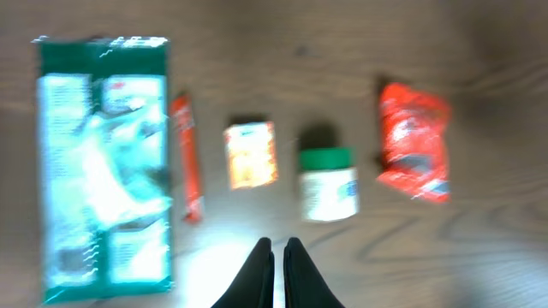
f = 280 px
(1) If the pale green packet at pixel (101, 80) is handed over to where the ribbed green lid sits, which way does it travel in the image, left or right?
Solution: right
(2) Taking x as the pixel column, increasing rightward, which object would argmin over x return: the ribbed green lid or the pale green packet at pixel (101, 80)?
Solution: the pale green packet
